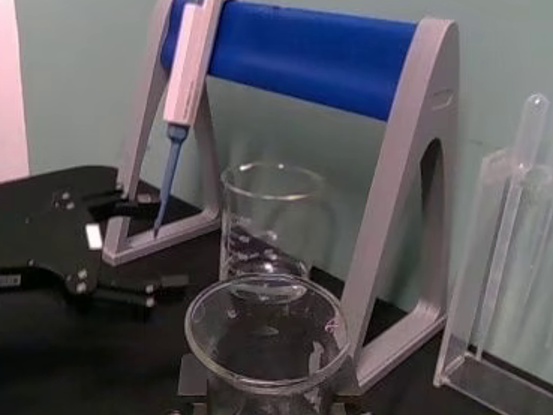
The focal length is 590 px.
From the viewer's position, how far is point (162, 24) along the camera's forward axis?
0.534 m

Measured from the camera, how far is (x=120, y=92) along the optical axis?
805mm

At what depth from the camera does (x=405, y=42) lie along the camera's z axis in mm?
396

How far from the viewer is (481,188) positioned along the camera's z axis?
410mm

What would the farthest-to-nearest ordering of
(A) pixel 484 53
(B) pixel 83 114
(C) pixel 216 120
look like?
(B) pixel 83 114 > (C) pixel 216 120 > (A) pixel 484 53

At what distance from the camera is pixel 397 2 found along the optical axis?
495mm

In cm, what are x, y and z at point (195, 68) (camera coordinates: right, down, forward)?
(-6.9, -11.9, 49.8)

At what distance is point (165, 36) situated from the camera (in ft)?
1.758

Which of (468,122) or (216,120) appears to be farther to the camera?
(216,120)

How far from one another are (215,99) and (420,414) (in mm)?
407

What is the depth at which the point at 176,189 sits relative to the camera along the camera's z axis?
766mm

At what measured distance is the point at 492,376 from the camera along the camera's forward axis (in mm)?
479

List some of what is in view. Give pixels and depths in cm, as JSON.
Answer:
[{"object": "pipette", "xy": [189, 69], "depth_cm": 49.8}]

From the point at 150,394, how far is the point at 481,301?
27.0 cm

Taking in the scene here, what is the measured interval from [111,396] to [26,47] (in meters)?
0.748

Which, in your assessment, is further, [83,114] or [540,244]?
[83,114]

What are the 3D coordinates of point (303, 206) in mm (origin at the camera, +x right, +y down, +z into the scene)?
(22, -2, 503)

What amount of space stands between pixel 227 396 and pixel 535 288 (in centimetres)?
39.0
